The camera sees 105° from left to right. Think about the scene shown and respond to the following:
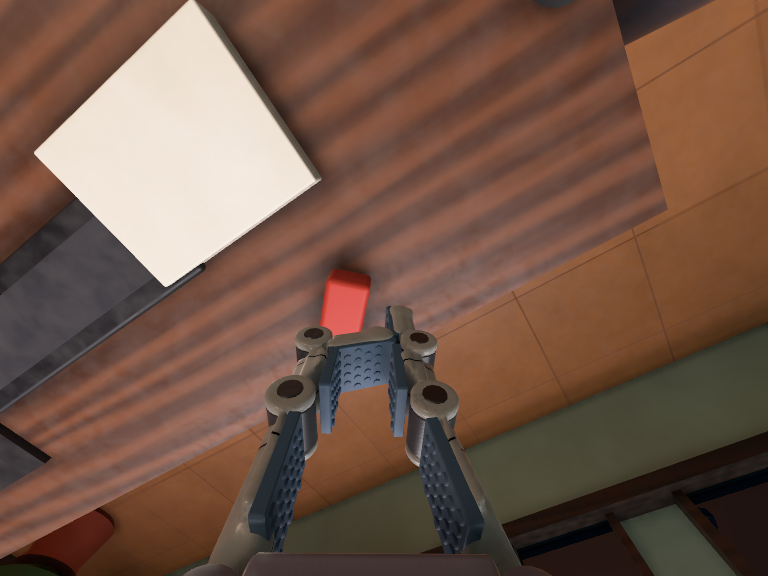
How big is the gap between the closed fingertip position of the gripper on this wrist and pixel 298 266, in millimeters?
327

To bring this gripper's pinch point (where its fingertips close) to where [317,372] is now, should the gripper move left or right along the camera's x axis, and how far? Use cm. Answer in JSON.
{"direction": "left", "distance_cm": 1.9}

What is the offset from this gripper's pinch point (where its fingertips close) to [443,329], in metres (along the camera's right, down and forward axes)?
(0.273, 0.162, 1.208)

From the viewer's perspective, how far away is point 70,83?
351mm

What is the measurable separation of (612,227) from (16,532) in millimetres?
1362

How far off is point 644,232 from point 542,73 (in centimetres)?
118.1

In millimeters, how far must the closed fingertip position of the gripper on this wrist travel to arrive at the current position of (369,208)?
298

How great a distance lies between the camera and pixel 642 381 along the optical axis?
4.622ft

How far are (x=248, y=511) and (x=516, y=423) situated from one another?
1.79 meters

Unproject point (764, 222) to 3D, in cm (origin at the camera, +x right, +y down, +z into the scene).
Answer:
(147.4, -25.4, 115.4)

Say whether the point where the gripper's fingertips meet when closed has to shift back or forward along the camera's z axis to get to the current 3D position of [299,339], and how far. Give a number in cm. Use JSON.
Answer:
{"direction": "back", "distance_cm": 2.2}

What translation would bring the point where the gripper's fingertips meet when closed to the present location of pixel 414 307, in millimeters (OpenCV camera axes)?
(51, 5, 322)

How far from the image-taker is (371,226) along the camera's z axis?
0.41m

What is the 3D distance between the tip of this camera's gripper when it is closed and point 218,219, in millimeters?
328

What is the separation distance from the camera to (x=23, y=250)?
0.40 metres

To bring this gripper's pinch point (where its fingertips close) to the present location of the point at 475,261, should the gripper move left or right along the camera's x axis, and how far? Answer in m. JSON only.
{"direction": "right", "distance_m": 0.137}

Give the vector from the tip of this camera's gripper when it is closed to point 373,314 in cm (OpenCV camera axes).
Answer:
(-1.2, 1.6, 32.7)

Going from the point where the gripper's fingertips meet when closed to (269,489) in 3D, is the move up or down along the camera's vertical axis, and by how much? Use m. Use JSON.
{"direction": "down", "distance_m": 0.018}

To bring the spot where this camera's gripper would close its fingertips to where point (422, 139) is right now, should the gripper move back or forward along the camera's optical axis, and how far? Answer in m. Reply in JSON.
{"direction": "forward", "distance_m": 0.233}

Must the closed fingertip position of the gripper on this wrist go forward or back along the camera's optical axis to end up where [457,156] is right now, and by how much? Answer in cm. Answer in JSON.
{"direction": "forward", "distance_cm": 24.0}
